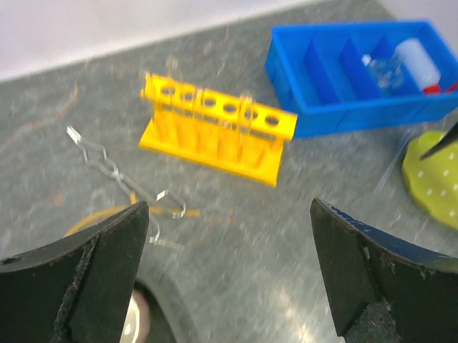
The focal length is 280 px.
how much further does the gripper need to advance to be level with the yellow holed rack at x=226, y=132 0.273 m.
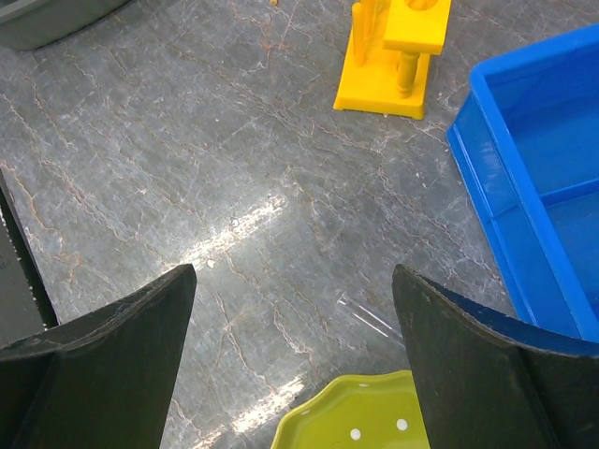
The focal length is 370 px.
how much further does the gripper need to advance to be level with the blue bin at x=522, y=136 0.169 m.
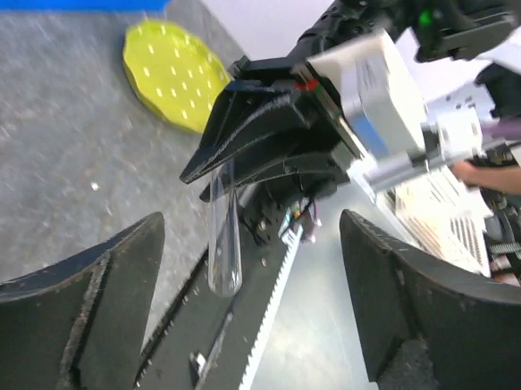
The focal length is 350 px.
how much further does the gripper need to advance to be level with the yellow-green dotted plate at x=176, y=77 0.381 m.
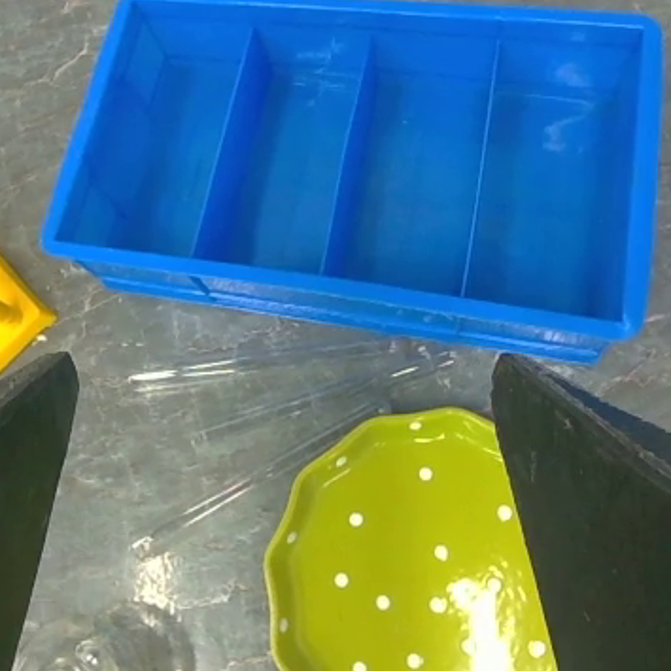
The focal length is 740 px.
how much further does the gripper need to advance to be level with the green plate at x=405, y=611 0.039 m.
